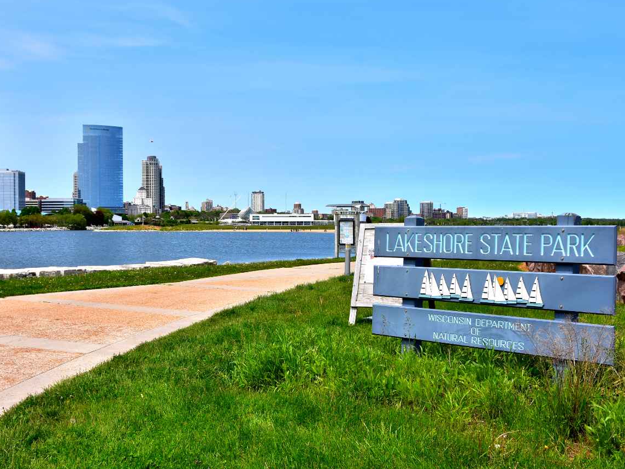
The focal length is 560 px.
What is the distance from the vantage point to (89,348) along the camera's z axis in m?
7.32

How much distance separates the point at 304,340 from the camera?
6.45 m

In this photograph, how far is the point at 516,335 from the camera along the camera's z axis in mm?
5379

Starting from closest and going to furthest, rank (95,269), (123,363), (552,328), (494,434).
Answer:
1. (494,434)
2. (552,328)
3. (123,363)
4. (95,269)

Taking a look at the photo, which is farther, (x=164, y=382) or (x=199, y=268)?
(x=199, y=268)

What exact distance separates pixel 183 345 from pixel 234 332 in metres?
0.74

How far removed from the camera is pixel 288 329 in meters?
7.36

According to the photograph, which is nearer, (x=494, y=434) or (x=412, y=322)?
(x=494, y=434)

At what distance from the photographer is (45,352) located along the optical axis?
7.03 meters

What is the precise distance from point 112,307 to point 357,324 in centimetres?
518

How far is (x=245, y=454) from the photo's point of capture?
12.6ft

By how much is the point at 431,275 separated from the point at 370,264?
9.11 ft

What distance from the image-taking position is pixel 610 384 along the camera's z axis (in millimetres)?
4760

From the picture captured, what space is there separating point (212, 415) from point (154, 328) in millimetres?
4475

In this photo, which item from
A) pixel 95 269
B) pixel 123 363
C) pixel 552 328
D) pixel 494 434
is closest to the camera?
pixel 494 434

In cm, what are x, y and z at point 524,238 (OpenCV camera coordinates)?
(205, 4, 541)

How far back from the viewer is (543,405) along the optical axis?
4.38 meters

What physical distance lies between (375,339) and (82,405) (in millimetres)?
3511

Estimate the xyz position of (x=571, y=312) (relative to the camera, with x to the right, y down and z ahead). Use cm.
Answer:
(244, 74, 526)

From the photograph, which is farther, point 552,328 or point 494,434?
point 552,328

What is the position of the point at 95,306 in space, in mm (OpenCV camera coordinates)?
(-4236, 1422, 10891)

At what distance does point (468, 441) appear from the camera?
392 cm

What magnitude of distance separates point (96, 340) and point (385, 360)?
430 centimetres
